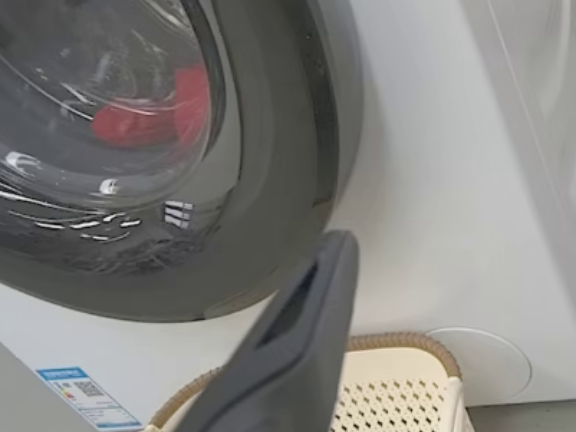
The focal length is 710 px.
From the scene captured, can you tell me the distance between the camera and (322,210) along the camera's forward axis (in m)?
0.443

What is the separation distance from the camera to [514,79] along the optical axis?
0.437 meters

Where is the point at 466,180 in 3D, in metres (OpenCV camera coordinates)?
(0.114, -0.022, 0.451)

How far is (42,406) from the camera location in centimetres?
103.4

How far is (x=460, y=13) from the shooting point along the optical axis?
378 millimetres

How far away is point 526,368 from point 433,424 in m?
0.088

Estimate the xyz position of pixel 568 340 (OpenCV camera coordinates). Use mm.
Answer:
(213, 99, 526)

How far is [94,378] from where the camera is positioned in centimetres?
75.8

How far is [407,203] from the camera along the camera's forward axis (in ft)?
1.586

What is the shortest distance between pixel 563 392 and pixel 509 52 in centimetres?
30.0

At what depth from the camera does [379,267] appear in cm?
53.4

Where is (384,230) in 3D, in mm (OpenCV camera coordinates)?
(67, 11, 508)

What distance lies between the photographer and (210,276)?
20.22 inches

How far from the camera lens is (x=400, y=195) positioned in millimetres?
483

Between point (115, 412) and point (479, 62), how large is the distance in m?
0.568

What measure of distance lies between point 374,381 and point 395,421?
0.139 ft

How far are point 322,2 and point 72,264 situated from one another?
30.1cm
